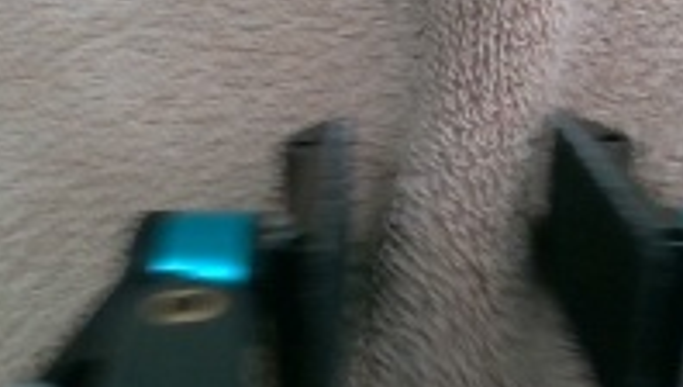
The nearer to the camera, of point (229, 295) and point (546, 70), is point (229, 295).
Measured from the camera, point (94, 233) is 9.6 cm away.
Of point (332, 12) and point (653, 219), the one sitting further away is point (332, 12).
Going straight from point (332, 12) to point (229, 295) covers 5.1 cm.
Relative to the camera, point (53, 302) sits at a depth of 9.4 cm.
